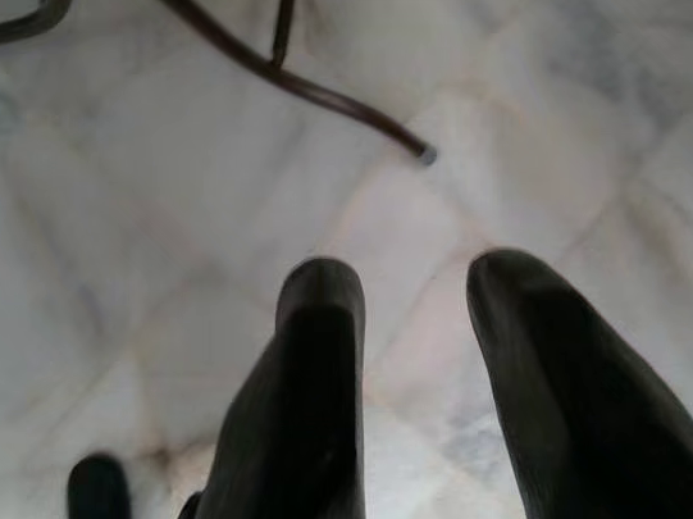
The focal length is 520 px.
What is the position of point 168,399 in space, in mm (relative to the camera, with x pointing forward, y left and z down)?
(639, 222, 173)

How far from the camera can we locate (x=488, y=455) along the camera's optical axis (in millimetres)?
644

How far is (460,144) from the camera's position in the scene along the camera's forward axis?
27.72 inches

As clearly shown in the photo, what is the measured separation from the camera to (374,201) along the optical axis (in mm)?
675

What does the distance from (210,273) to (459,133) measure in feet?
1.27

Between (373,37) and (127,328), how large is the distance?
1.746 feet

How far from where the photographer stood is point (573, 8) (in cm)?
81.6

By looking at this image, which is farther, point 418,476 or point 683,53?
point 683,53

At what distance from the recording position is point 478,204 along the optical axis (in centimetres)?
68.5

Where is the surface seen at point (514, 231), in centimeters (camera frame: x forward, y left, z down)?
(68.3, -22.5, -3.9)

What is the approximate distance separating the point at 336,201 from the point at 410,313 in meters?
0.17

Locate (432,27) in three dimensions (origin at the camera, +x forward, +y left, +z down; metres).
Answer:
(0.771, -0.131, -0.356)

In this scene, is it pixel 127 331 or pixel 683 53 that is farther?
pixel 683 53

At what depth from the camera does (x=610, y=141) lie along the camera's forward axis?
0.77m

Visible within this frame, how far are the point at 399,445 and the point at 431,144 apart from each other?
400 millimetres

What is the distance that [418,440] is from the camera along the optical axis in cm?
64.5

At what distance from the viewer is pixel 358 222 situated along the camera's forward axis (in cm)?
67.1

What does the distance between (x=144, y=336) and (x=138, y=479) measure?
174 mm

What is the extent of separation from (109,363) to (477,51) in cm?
67.9

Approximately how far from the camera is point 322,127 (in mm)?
691
